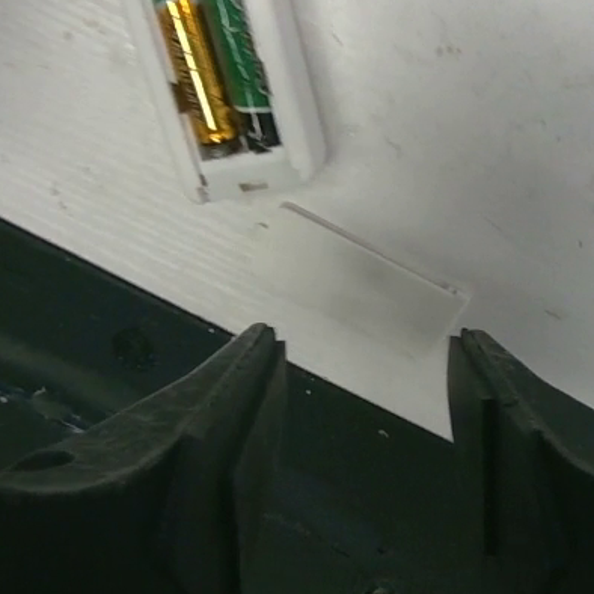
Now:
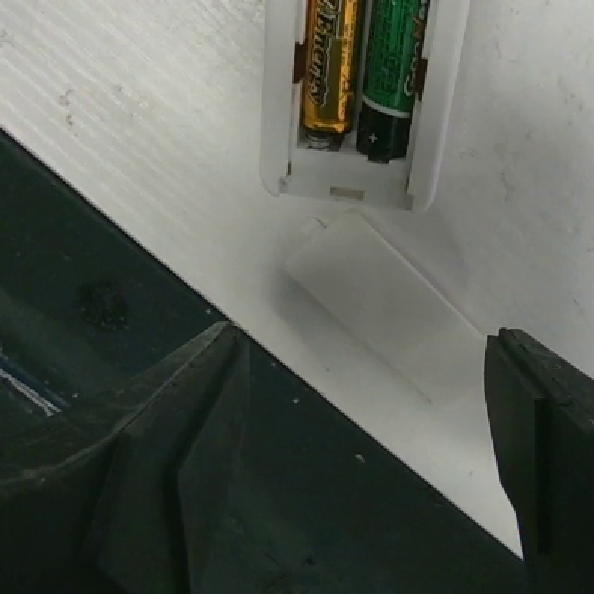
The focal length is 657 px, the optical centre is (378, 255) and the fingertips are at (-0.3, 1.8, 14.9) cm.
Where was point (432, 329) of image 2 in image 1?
[386, 289]
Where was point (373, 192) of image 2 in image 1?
[272, 177]
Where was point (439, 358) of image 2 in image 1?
[402, 312]
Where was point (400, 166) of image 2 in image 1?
[281, 150]
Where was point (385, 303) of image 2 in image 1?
[341, 278]
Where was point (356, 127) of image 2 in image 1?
[241, 132]
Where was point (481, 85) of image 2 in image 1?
[338, 73]
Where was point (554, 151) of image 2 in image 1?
[417, 105]
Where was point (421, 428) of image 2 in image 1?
[417, 387]
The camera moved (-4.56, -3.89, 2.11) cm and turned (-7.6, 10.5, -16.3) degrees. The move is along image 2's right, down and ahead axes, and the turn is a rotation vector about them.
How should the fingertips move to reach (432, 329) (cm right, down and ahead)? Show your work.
Same point in image 1: (386, 289)
Lens distortion: small
With the camera's turn undone = (386, 289) rotated by (7.6, -10.5, 16.3) degrees = (268, 186)
Parallax in x = 268 - 432 = -164 px
Pixels from centre = 268 - 378 = -110 px
Depth = (focal length · move right - pixels from centre · move ahead) / parallax = (657 · (-4.56) - (-110) · 2.11) / (-164) = (-2995.92 - (-232.1)) / (-164) = -2763.82 / (-164) = 16.9 cm
Right of the camera = (x - centre x) · depth / focal length = (432 - 378) · 16.9 / 657 = 1.4 cm
Down from the camera = (y - centre y) · depth / focal length = (329 - 255) · 16.9 / 657 = 1.9 cm
Offset = (right, down, depth) - fingertips = (1.4, 1.9, 16.9) - (-0.3, 1.8, 14.9) = (1.7, 0.1, 2.0) cm
Between the fingers? maybe
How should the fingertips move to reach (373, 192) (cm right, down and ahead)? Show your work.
Same point in image 1: (272, 177)
Lens distortion: small
With the camera's turn undone = (272, 177) rotated by (7.6, -10.5, 16.3) degrees = (181, 35)
Parallax in x = 181 - 373 = -192 px
Pixels from centre = 181 - 378 = -197 px
Depth = (focal length · move right - pixels from centre · move ahead) / parallax = (657 · (-4.56) - (-197) · 2.11) / (-192) = (-2995.92 - (-415.67)) / (-192) = -2580.25 / (-192) = 13.4 cm
Right of the camera = (x - centre x) · depth / focal length = (373 - 378) · 13.4 / 657 = -0.1 cm
Down from the camera = (y - centre y) · depth / focal length = (192 - 255) · 13.4 / 657 = -1.3 cm
Offset = (right, down, depth) - fingertips = (-0.1, -1.3, 13.4) - (-0.3, 1.8, 14.9) = (0.2, -3.1, -1.5) cm
Between the fingers? no
